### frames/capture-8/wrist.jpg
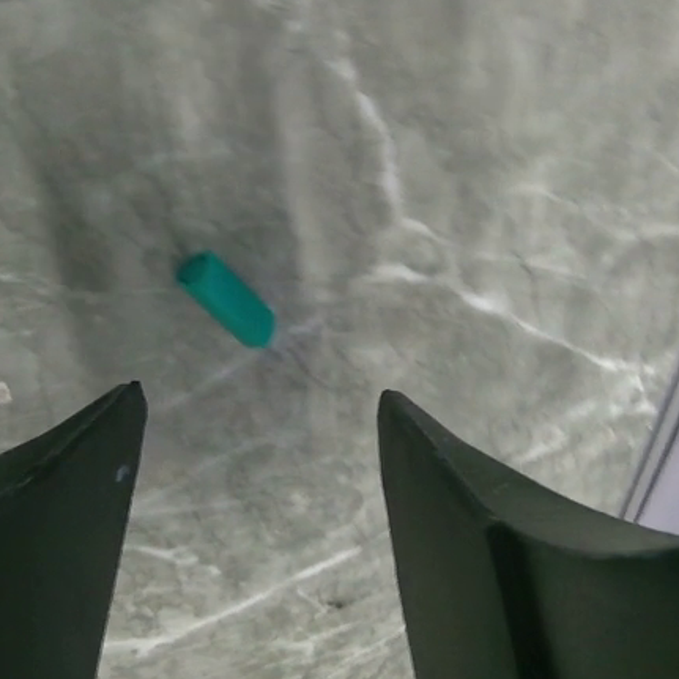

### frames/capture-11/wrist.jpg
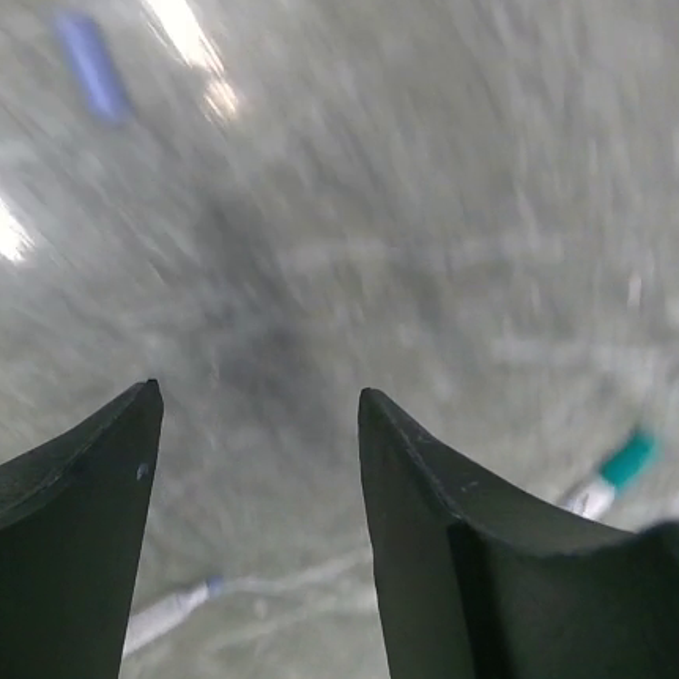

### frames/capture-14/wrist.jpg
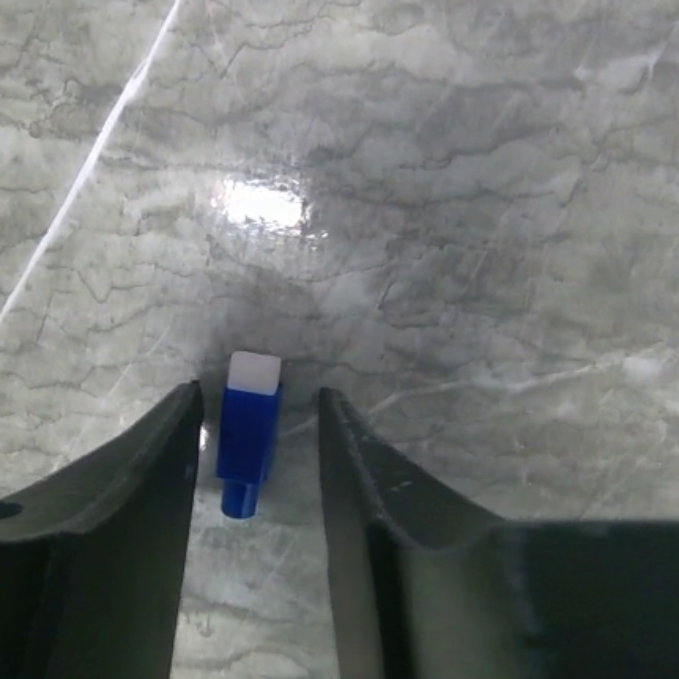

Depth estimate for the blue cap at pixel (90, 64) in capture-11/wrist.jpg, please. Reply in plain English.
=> It's roughly 19.2 cm from the lens.
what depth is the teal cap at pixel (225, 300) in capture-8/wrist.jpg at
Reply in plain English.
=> I'd estimate 16.5 cm.
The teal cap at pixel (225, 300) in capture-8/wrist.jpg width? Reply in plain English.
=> I'd put it at 1.3 cm.
